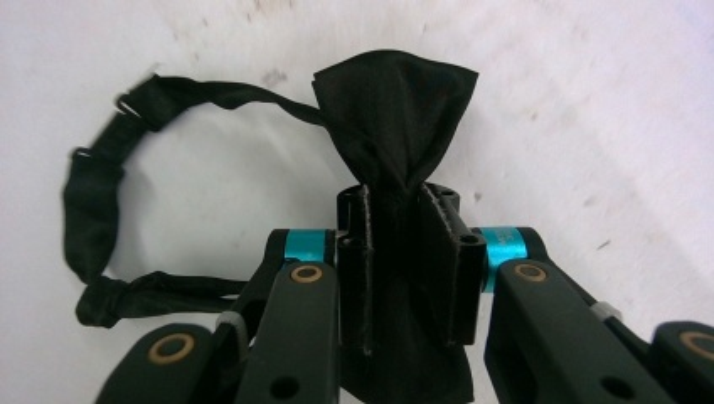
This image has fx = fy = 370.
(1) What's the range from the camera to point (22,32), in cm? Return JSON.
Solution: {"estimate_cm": 14}
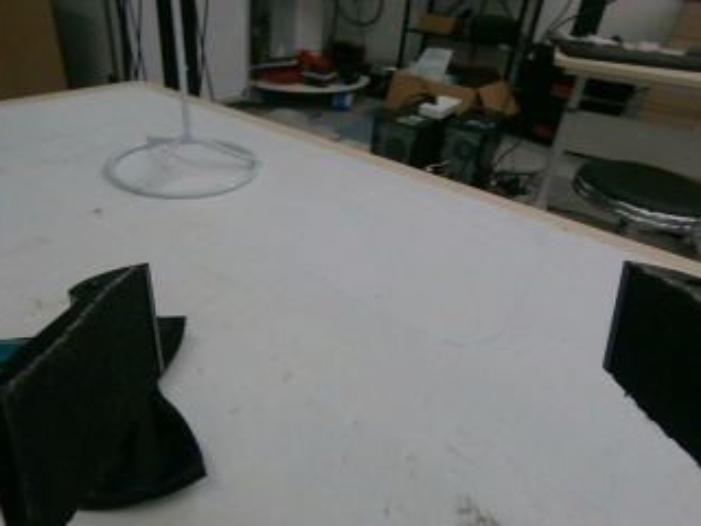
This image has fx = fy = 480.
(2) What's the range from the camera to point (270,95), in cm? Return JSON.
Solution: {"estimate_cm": 311}
